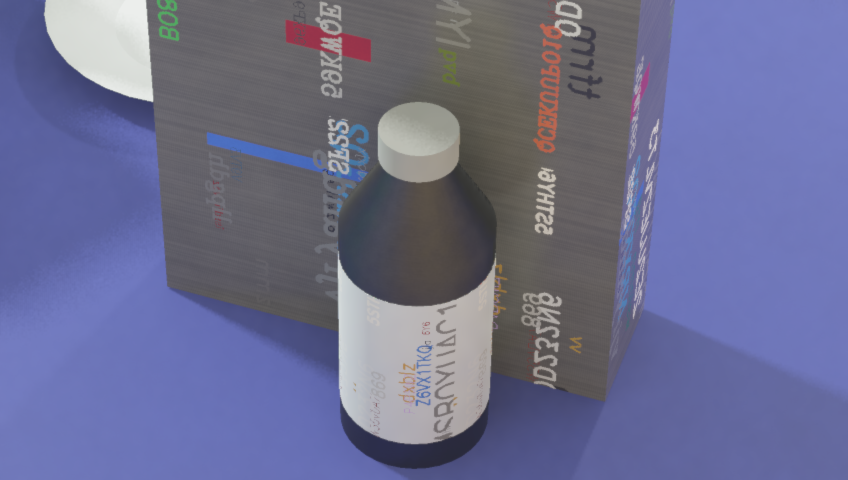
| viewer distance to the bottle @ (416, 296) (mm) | 989 |
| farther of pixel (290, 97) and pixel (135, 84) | pixel (135, 84) |
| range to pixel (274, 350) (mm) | 1102 |
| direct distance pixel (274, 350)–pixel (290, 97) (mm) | 126 |
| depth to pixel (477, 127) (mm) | 1005 |
